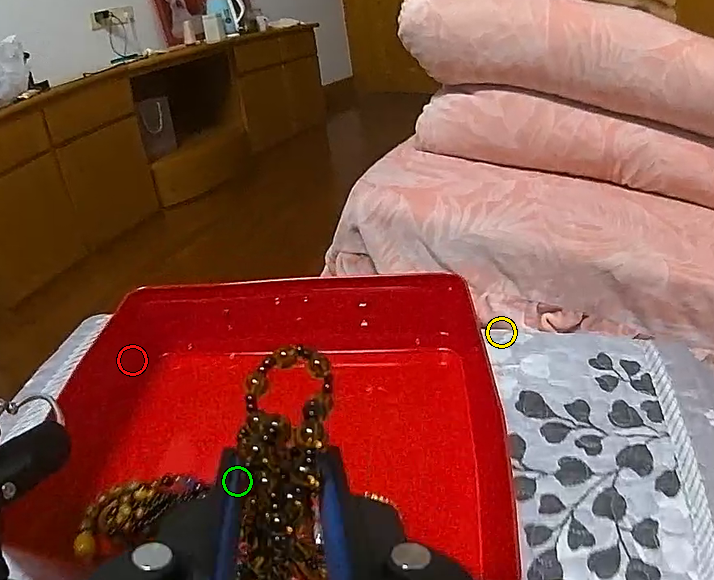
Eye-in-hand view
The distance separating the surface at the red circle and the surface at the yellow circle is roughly 28.6 cm.
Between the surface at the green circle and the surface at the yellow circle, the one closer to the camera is the surface at the green circle.
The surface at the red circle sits 33.8 cm from the camera.
